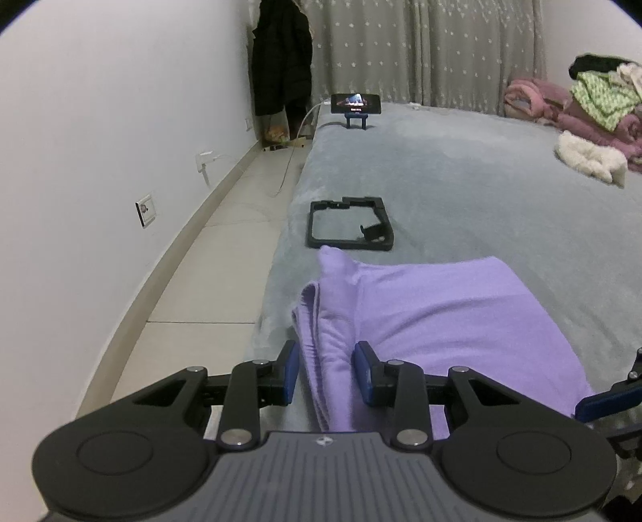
Query: how far away is the bed seen at (462, 184) from the camera in this shot
In centimetres, please. A rough figure will do. Leave out the unit.
Result: 44
Query: the purple garment seen at (462, 313) further than 10 centimetres from cam
True or false?
Result: true
Query: Depth-wise, the spot at (198, 211) or the spot at (306, 106): which comes first?
Result: spot at (198, 211)
Query: The spot at (170, 336) vs the spot at (245, 503): is the first one nearer the camera? True or false?
Result: false
Query: What's the spatial distance between the bed seen at (462, 184) and the spot at (306, 106) in centimetres? A rough figure will do. Leave out the unit.
Result: 206
Query: how far the purple garment seen at (462, 313) from the spot at (155, 350)
In centimetres, please. A rough figure will do. Leave out the unit.
Result: 85
Query: Which would the camera see as farther away: the spot at (155, 350) or the spot at (169, 306)?
Result: spot at (169, 306)
